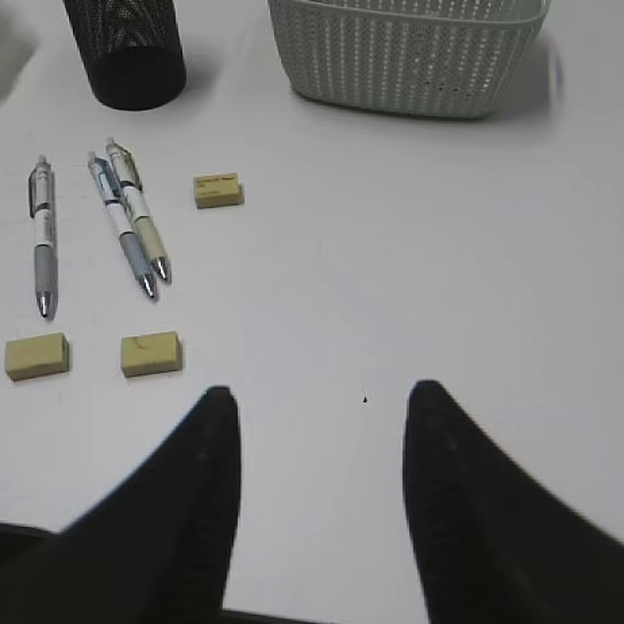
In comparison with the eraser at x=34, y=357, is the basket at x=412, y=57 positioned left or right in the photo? Right.
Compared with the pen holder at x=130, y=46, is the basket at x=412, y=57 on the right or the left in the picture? Right.
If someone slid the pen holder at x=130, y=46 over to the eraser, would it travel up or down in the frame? Down.
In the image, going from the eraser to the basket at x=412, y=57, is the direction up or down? Up.
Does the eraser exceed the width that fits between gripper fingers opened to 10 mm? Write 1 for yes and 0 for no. 1
